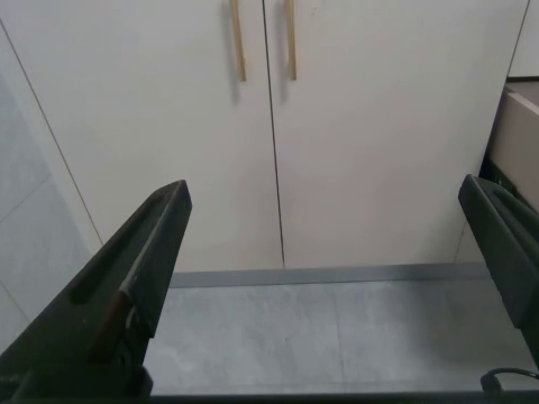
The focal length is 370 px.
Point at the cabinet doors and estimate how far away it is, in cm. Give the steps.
Position in the image: (267, 124)
Opposite edges: (56, 139), (271, 124)
Apparent size = √((271 - 56)² + (139 - 124)²) = 216 px
Physical size ≈ 41.1 cm
Depth = focal length × physical size / apparent size = 370 × 41.1 / 216 = 70.4 cm
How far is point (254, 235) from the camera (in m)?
0.839
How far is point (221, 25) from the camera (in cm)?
56.6
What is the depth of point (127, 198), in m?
0.765
